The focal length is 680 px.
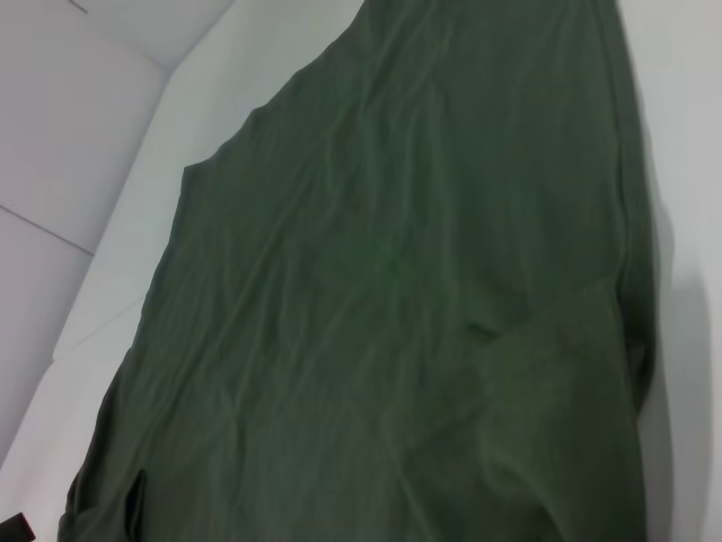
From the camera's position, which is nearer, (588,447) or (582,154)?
(588,447)

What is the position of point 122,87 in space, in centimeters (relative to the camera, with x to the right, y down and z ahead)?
(-42.2, -32.2, 118.8)

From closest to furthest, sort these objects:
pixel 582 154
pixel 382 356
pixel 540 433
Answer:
pixel 540 433 < pixel 582 154 < pixel 382 356

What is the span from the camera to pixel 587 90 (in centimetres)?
31.5

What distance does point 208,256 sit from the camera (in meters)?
0.61

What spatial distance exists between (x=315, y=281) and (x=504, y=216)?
154 mm

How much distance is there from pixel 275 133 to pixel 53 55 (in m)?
0.68

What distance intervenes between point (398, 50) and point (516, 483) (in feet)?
1.19

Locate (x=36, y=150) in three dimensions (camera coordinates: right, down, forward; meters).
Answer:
(-0.501, -0.188, 1.046)

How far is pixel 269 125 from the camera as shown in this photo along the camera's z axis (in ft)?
2.18

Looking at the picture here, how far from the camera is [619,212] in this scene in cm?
26.4

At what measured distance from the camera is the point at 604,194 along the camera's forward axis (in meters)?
0.28

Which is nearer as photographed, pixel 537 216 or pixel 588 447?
pixel 588 447

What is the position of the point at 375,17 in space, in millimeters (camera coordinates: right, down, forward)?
(6, -218, 583)

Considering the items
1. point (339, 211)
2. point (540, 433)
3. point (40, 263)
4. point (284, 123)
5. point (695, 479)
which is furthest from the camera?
point (40, 263)

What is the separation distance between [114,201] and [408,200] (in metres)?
0.84

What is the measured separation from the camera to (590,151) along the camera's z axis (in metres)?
0.29

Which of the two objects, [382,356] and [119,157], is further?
[119,157]

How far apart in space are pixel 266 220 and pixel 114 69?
794 millimetres

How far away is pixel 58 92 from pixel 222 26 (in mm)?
282

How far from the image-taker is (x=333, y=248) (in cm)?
43.5

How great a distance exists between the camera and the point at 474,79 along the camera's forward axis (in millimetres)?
403

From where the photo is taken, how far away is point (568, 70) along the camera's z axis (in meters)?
0.34
